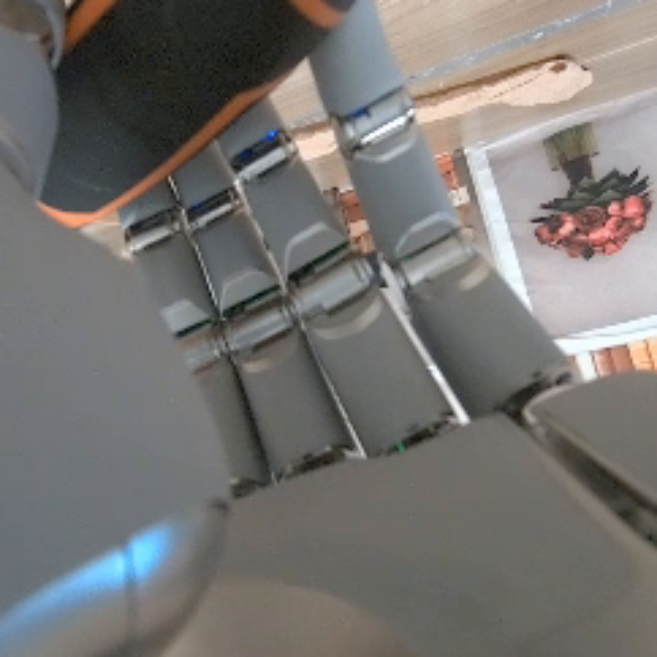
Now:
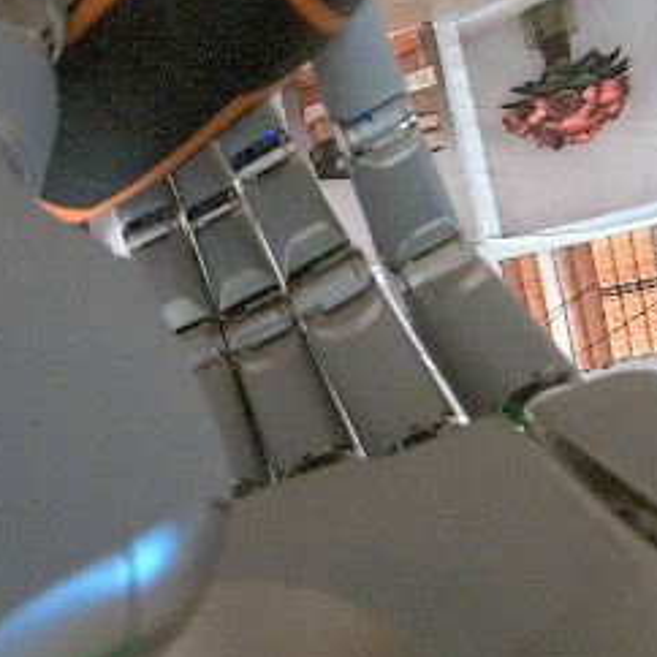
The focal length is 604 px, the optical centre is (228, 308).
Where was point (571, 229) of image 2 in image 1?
[607, 332]
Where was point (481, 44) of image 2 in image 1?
[510, 166]
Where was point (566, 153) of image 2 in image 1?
[596, 262]
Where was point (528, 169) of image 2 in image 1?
[561, 277]
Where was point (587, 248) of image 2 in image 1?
[624, 350]
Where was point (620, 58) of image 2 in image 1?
[640, 177]
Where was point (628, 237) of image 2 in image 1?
out of view
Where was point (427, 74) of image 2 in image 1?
[461, 193]
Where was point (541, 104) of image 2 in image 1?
[569, 218]
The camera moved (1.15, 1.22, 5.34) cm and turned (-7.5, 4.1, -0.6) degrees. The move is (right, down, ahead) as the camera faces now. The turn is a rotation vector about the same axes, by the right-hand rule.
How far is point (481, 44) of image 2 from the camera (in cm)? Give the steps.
Same point in image 1: (510, 166)
Lens distortion: small, but non-square pixels can throw off triangulation
Estimated depth ≈ 53.0 cm
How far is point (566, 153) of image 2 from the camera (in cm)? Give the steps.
Same point in image 1: (596, 262)
Lens distortion: small, but non-square pixels can throw off triangulation
Estimated depth ≈ 51.7 cm
